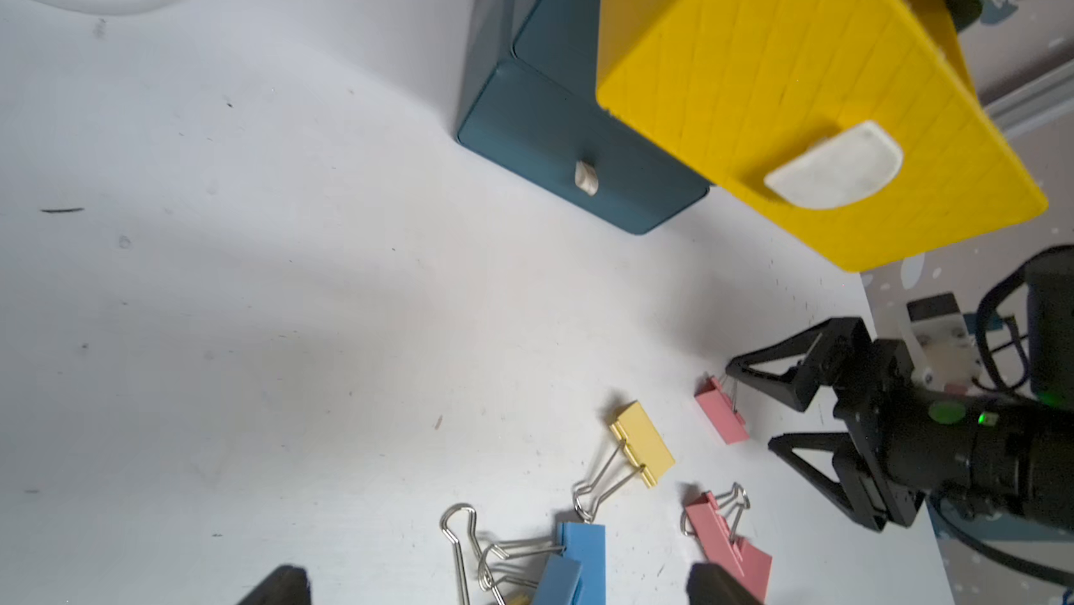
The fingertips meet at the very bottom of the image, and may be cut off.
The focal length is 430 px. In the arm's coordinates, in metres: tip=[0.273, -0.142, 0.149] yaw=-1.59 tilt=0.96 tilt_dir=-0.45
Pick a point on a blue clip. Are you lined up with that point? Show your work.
Blue clip: at (581, 538)
Where the gripper would land, going straight down: (350, 545)
Offset right in the image ~ 0.132 m
Offset up in the image ~ 0.000 m
Image right, in the arm's axes = (cos(yaw), sin(yaw)) = (cos(-1.59), sin(-1.59)) = (-0.019, -1.000)
Image up, in the arm's axes = (-sin(yaw), cos(yaw)) = (1.000, -0.019)
Move = offset right * image right + offset up * image up = 0.132 * (-0.019, -1.000) + 0.000 * (1.000, -0.019) = (-0.003, -0.132) m
Target = tip + move = (0.273, -0.142) + (-0.003, -0.132) = (0.270, -0.274) m
Length of the move = sqrt((-0.003)**2 + (-0.132)**2) = 0.132 m
Lined up (within 0.02 m)? 0.132 >= 0.02, so no
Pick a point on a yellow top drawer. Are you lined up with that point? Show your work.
Yellow top drawer: at (752, 55)
Where the gripper would land, going straight down: (350, 545)
Offset right in the image ~ 0.058 m
Offset up in the image ~ 0.133 m
Image right, in the arm's axes = (cos(yaw), sin(yaw)) = (cos(-1.59), sin(-1.59)) = (-0.019, -1.000)
Image up, in the arm's axes = (-sin(yaw), cos(yaw)) = (1.000, -0.019)
Move = offset right * image right + offset up * image up = 0.058 * (-0.019, -1.000) + 0.133 * (1.000, -0.019) = (0.132, -0.061) m
Target = tip + move = (0.273, -0.142) + (0.132, -0.061) = (0.405, -0.203) m
Length of the move = sqrt(0.132**2 + (-0.061)**2) = 0.145 m
Lined up (within 0.02 m)? 0.145 >= 0.02, so no
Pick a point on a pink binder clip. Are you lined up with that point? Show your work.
Pink binder clip: at (718, 405)
Where the gripper would land, going straight down: (350, 545)
Offset right in the image ~ 0.292 m
Offset up in the image ~ 0.094 m
Image right, in the arm's axes = (cos(yaw), sin(yaw)) = (cos(-1.59), sin(-1.59)) = (-0.019, -1.000)
Image up, in the arm's axes = (-sin(yaw), cos(yaw)) = (1.000, -0.019)
Move = offset right * image right + offset up * image up = 0.292 * (-0.019, -1.000) + 0.094 * (1.000, -0.019) = (0.088, -0.294) m
Target = tip + move = (0.273, -0.142) + (0.088, -0.294) = (0.361, -0.436) m
Length of the move = sqrt(0.088**2 + (-0.294)**2) = 0.307 m
Lined up (within 0.02 m)? 0.307 >= 0.02, so no
